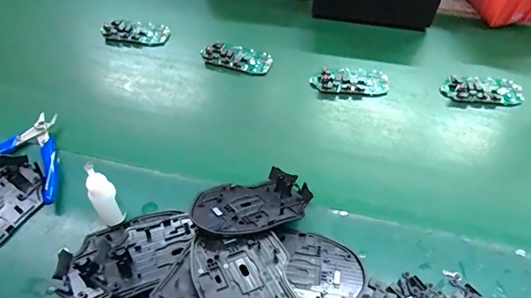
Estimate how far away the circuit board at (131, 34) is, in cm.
53.8
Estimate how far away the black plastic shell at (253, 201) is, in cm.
33.8
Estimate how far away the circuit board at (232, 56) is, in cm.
50.5
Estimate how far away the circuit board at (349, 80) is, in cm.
47.8
